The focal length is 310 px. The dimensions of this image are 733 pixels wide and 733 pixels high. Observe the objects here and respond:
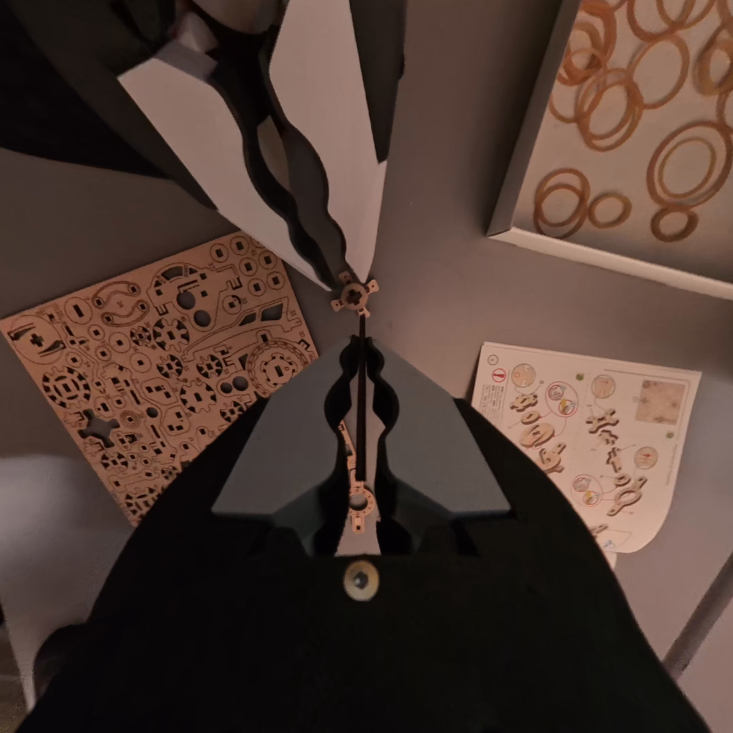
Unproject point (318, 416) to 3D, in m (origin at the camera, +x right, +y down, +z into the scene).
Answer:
(-0.014, 0.014, 0.089)

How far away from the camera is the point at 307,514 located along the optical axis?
6.8 cm

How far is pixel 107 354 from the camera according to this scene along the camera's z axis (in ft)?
0.64

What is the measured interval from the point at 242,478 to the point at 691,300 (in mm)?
257

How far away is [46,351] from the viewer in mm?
194

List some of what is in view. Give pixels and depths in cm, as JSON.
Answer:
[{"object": "hub", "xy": [353, 297], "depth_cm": 17.9}, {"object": "thin flat wooden strip", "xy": [361, 396], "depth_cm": 12.5}]

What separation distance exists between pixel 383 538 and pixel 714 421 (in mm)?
241

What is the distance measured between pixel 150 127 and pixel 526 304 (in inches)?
7.45

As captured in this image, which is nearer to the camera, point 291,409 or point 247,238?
point 291,409

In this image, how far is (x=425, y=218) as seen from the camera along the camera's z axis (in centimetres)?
17.2

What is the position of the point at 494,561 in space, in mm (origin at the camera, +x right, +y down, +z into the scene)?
(23, 36, 56)

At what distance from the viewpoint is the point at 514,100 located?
15.5 centimetres

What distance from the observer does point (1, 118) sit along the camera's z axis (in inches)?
5.70

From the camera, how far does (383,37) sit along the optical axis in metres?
0.08

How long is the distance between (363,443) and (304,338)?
0.10 metres

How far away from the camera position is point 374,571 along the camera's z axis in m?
0.05

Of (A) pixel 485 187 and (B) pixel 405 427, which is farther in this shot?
(A) pixel 485 187

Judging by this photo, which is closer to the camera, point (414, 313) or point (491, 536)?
point (491, 536)
